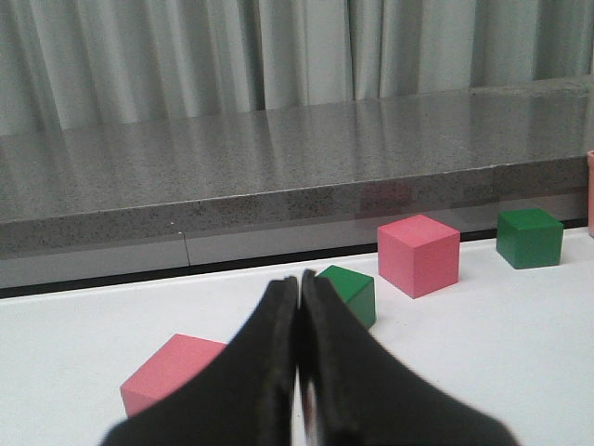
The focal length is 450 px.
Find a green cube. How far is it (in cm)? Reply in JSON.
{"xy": [529, 234], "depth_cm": 48.5}
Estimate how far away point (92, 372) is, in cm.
41.2
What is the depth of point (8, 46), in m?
1.064
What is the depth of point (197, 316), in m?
0.477
